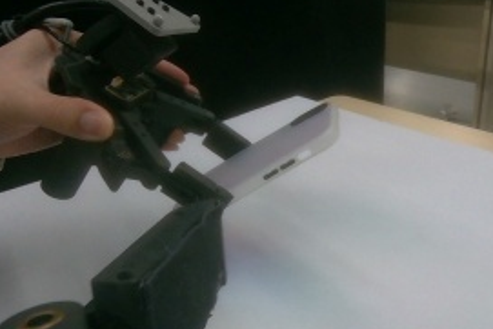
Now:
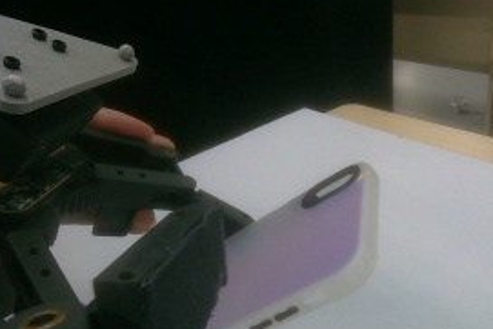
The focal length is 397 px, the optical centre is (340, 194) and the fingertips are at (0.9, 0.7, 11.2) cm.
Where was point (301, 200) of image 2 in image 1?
[290, 123]
